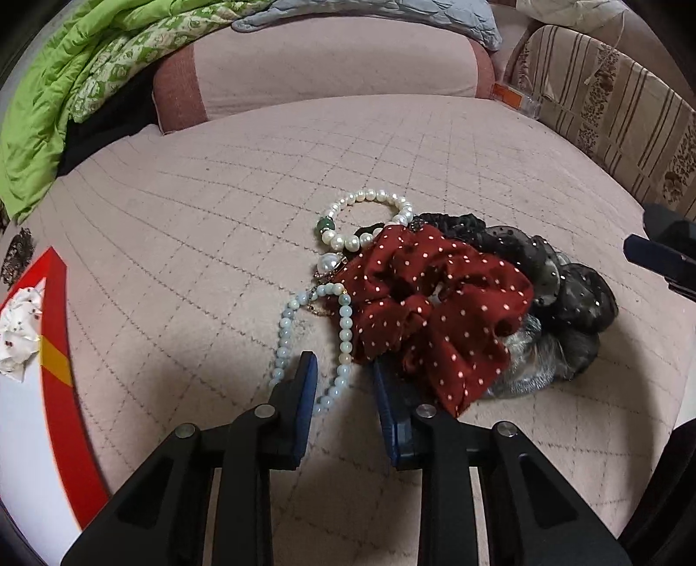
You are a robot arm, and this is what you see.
I need to know: is the surface at (347,92) nearer the camera than the surface at (487,154) is?
Options: No | Yes

No

Is the surface at (474,423) nearer to the point the photo was taken from than the surface at (538,134)?
Options: Yes | No

Yes

Which is the more faraway one, the surface at (121,306) or the surface at (306,359)?
Options: the surface at (121,306) | the surface at (306,359)

the surface at (121,306)

Give me the range from the camera to the surface at (141,368).
Options: 55 millimetres | 114 millimetres

114 millimetres

